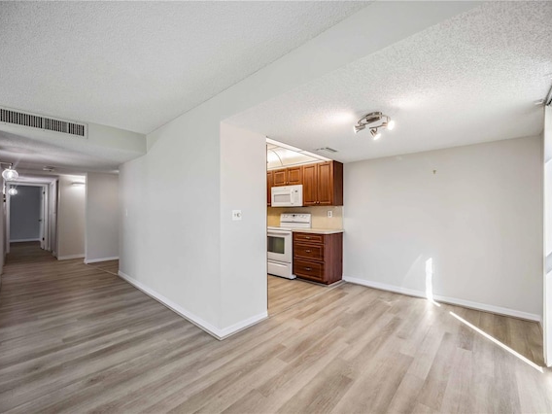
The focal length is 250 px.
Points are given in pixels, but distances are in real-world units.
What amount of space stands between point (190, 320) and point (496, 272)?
12.9ft

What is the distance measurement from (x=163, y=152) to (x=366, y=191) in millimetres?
3375

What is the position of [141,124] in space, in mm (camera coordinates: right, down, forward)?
(-1934, -1187, 3603)

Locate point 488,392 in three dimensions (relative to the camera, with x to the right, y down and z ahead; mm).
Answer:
(1560, 1356, 1757)

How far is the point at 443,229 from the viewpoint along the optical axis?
352cm

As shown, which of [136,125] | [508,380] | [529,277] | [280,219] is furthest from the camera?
[280,219]

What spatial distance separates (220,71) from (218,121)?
54cm

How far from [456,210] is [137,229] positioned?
5031 millimetres

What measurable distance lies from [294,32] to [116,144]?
10.7 ft

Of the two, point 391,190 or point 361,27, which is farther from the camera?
point 391,190

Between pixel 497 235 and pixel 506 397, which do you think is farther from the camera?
pixel 497 235

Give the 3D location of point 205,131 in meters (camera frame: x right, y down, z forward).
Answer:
(-0.79, -0.86, 2.81)

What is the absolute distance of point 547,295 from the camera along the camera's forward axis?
2030 mm

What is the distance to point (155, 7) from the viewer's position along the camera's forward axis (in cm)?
150

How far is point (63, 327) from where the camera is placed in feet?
9.31

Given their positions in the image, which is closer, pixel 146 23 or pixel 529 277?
pixel 146 23

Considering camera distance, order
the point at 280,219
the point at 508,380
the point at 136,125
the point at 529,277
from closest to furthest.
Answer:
the point at 508,380
the point at 529,277
the point at 136,125
the point at 280,219

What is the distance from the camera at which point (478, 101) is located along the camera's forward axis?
2054 millimetres

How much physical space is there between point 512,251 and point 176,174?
4.43 metres

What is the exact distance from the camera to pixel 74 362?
2.19m

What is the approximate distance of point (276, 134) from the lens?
306 centimetres

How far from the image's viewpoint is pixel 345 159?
173 inches

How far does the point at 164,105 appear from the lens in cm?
291
